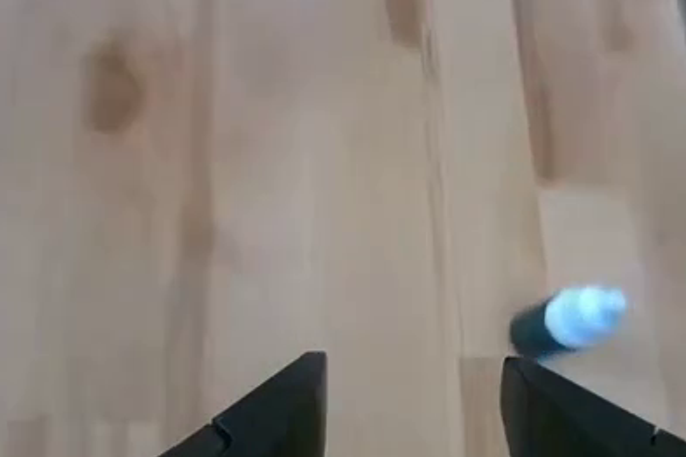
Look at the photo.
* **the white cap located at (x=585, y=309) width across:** 2.3 centimetres
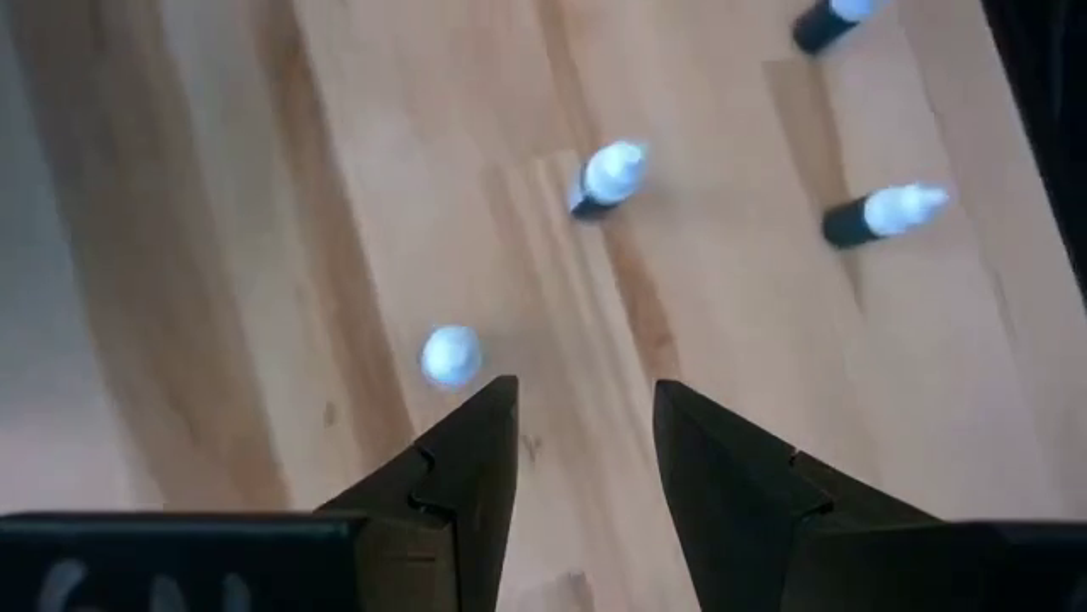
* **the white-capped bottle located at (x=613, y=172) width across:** 1.7 centimetres
